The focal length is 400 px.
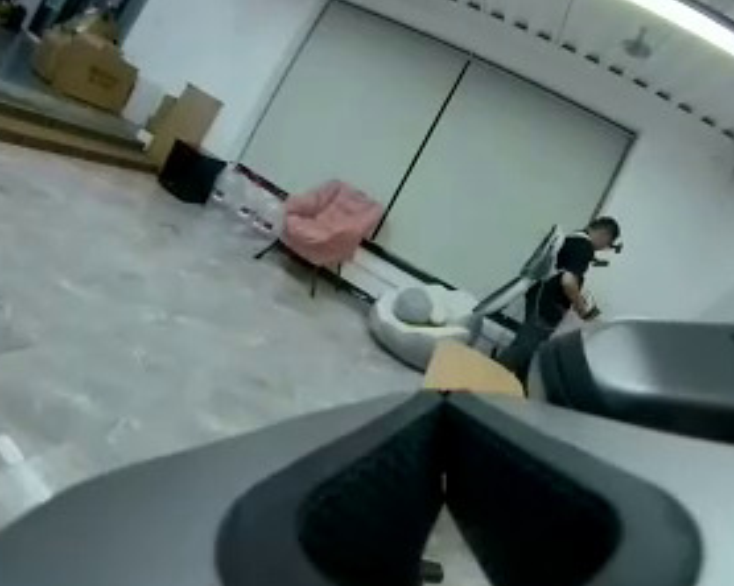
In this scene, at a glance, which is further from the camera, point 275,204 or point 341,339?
point 275,204

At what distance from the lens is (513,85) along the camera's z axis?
313.2cm

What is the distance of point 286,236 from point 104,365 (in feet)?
6.337

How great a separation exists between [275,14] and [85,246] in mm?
3167

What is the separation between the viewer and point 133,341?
1608mm

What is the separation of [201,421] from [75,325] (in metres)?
0.626

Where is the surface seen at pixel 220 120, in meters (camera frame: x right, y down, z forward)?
(-1.600, -1.753, 3.901)

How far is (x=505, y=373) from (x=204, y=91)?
4.067 meters

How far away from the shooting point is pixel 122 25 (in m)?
4.439

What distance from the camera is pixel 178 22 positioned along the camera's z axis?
3.922 meters

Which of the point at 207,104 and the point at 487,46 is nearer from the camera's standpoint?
the point at 487,46

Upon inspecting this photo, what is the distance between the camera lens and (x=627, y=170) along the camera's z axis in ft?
9.459

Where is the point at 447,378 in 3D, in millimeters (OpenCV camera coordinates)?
(327, 365, 1669)

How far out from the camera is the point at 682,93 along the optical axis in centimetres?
238.5

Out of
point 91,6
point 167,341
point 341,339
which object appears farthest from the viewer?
point 91,6

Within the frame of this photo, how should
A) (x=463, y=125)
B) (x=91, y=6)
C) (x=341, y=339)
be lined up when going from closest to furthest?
(x=341, y=339) → (x=463, y=125) → (x=91, y=6)

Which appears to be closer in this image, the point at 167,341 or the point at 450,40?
the point at 167,341

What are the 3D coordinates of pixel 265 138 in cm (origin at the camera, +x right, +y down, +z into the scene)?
(-108.0, -154.0, 388.1)

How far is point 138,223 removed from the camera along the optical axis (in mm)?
2620

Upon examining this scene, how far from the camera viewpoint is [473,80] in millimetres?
3228

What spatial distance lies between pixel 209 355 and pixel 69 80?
358.7cm

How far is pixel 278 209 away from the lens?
3.528 m

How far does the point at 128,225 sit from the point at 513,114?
3.212 metres
